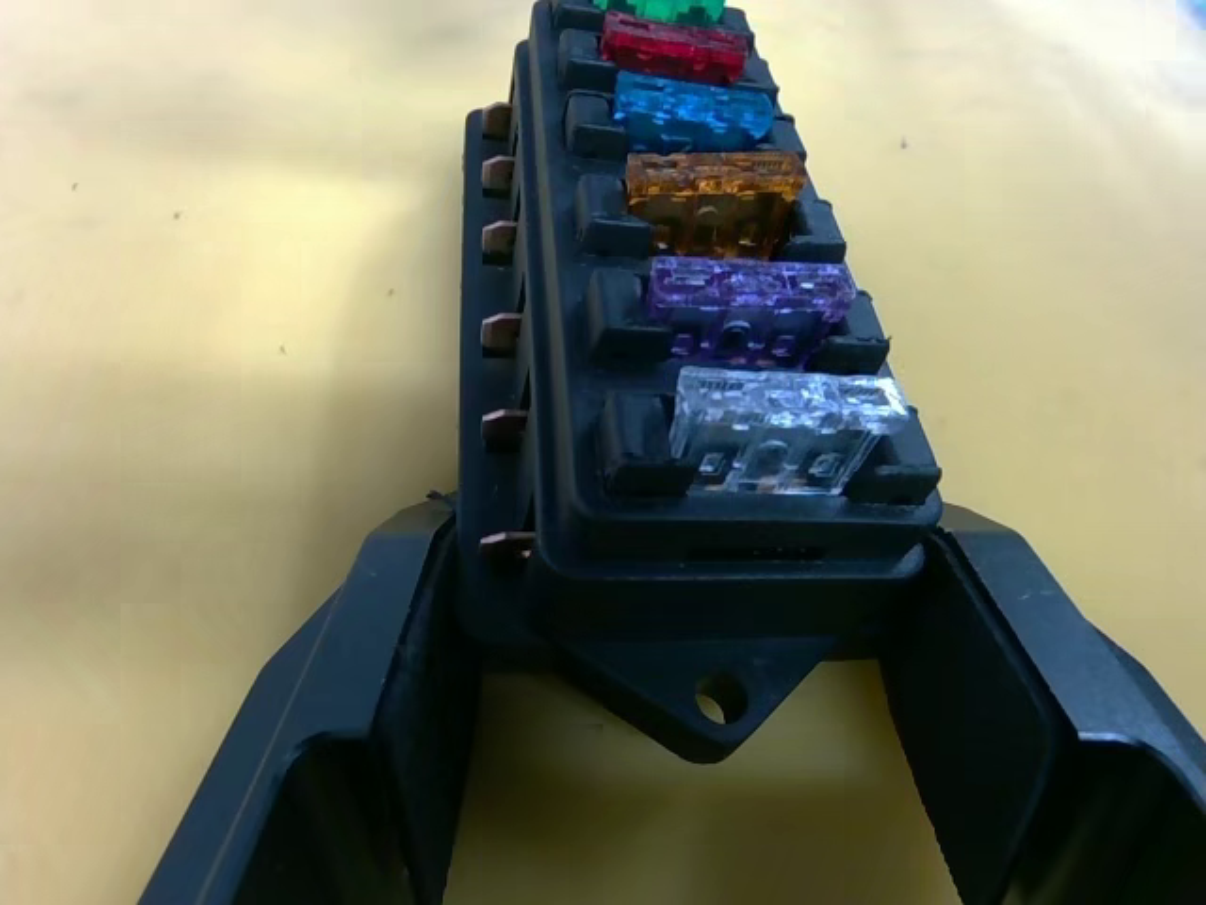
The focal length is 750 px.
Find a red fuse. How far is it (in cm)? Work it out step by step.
Position in the image: (675, 51)
Opposite edges: (601, 38), (744, 62)
Span in pixels = √((744 − 601)² + (62 − 38)²) = 145 px
Actual span ≈ 2.2 cm
Depth = focal length × actual span ÷ span in pixels = 750 × 2.2 ÷ 145 = 11.4 cm
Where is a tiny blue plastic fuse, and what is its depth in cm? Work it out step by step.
Position in the image: (668, 114)
Opposite edges: (615, 108), (768, 132)
Span in pixels = √((768 − 615)² + (132 − 108)²) = 155 px
Actual span ≈ 2.1 cm
Depth = focal length × actual span ÷ span in pixels = 750 × 2.1 ÷ 155 = 10.2 cm
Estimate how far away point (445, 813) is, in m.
0.070
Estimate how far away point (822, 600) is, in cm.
7.6
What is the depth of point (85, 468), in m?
0.098
